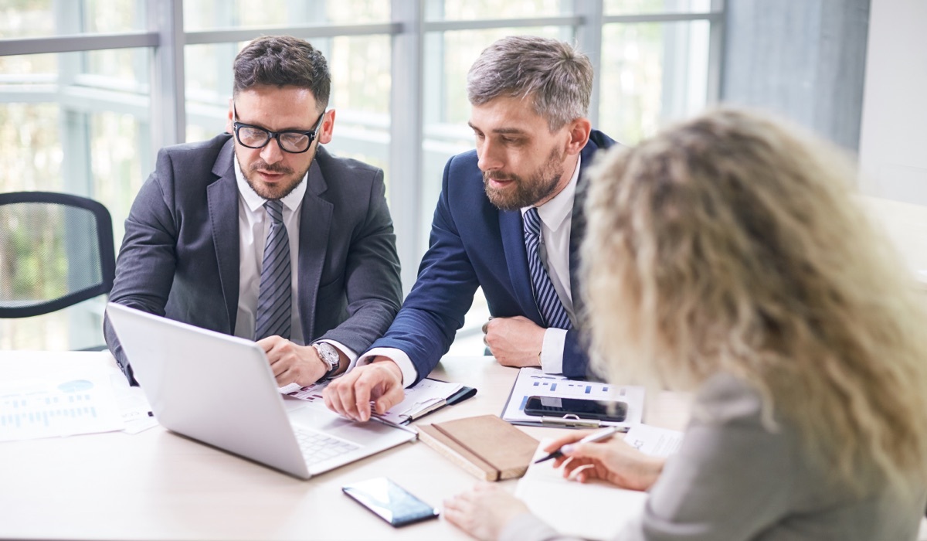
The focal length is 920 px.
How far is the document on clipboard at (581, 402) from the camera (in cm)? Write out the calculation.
Endpoints: (509, 395), (643, 404)
Real span ≈ 28.0 cm
Span in the image = √((643 − 509)² + (404 − 395)²) = 134 px
Distance = focal length × real span ÷ span in the image = 920 × 28.0 ÷ 134 = 192.2 cm
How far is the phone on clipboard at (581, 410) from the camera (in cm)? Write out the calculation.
Endpoints: (525, 404), (626, 412)
Real span ≈ 20.1 cm
Span in the image = √((626 − 525)² + (412 − 404)²) = 101 px
Distance = focal length × real span ÷ span in the image = 920 × 20.1 ÷ 101 = 183.1 cm
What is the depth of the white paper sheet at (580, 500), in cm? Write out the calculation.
Endpoints: (519, 480), (633, 518)
Real span ≈ 18.7 cm
Span in the image = √((633 − 519)² + (518 − 480)²) = 120 px
Distance = focal length × real span ÷ span in the image = 920 × 18.7 ÷ 120 = 143.4 cm
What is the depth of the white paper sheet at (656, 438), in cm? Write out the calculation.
Endpoints: (625, 435), (678, 446)
Real span ≈ 10.0 cm
Span in the image = √((678 − 625)² + (446 − 435)²) = 54 px
Distance = focal length × real span ÷ span in the image = 920 × 10.0 ÷ 54 = 170.4 cm
